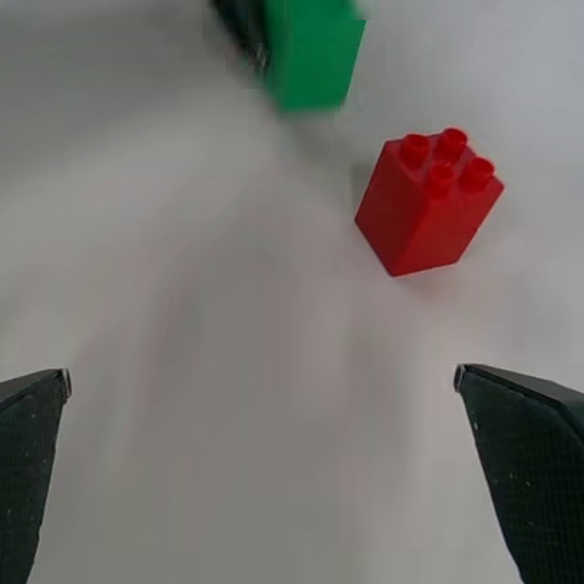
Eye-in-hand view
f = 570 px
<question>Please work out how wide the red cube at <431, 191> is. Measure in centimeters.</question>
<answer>4.1 cm</answer>
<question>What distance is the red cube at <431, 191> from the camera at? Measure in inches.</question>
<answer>7.0 in</answer>
